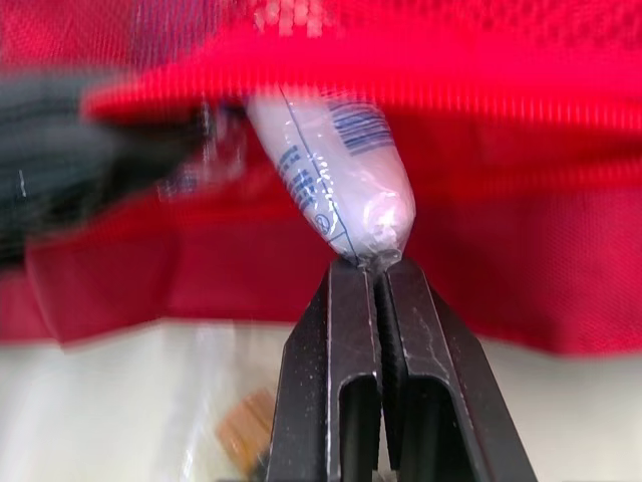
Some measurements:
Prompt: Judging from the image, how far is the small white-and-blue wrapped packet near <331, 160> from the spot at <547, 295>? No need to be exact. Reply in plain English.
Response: The estimated distance from the spot at <547, 295> to the small white-and-blue wrapped packet near <331, 160> is 6 centimeters.

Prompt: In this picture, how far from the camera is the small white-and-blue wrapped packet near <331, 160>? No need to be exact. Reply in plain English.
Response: The depth of the small white-and-blue wrapped packet near <331, 160> is 8 centimeters.

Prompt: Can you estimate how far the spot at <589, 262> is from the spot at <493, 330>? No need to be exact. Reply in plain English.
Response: As the crow flies, the spot at <493, 330> to the spot at <589, 262> is 3 centimeters.

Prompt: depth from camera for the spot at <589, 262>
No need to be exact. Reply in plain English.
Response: The distance from the camera to the spot at <589, 262> comes out to 8 centimeters.

